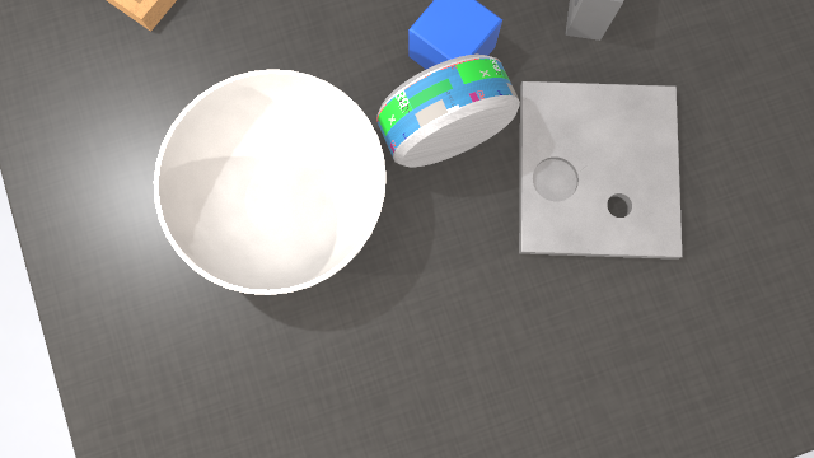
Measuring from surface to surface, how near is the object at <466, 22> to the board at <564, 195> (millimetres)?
31
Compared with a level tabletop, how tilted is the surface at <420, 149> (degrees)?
90
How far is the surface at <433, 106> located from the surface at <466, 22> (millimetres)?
85
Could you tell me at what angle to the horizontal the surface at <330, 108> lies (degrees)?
69
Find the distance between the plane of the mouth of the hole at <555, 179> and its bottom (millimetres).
5
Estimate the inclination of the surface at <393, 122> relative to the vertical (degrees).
31
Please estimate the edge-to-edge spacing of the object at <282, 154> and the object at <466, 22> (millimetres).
64
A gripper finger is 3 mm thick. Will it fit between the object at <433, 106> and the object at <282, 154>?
Yes.
